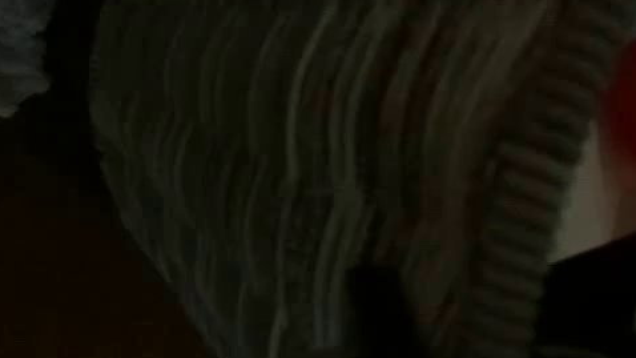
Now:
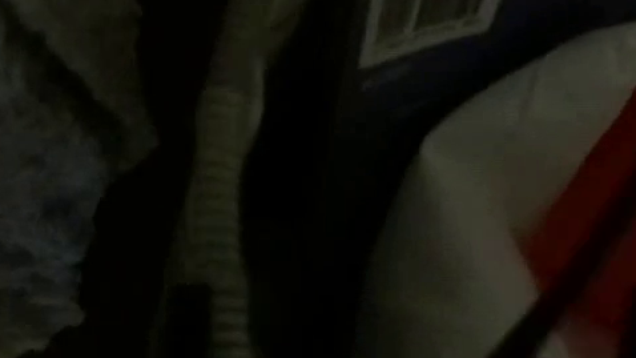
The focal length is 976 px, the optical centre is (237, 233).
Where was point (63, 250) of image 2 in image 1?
[23, 19]
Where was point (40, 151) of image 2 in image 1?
out of view
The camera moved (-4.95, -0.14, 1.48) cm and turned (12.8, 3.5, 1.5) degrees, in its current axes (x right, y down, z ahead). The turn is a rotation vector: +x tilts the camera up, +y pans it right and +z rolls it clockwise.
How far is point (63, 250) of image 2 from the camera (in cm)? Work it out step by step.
In image 1: (23, 19)
Lens distortion: small
With the camera's turn undone = (23, 19) rotated by (-12.8, -3.5, -1.5) degrees = (-38, 245)
Disparity in x = -38 - 63 = -101 px
Pixels from centre = -38 - 237 = -275 px
Depth = (focal length · move right - pixels from centre · move ahead) / disparity = (976 · (-4.95) - (-275) · 1.48) / (-101) = (-4831.2 - (-407)) / (-101) = -4424.2 / (-101) = 43.8 cm
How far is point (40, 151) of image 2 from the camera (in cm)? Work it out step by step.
In image 1: out of view, so can't triangulate
Estimated depth ≈ 33.1 cm
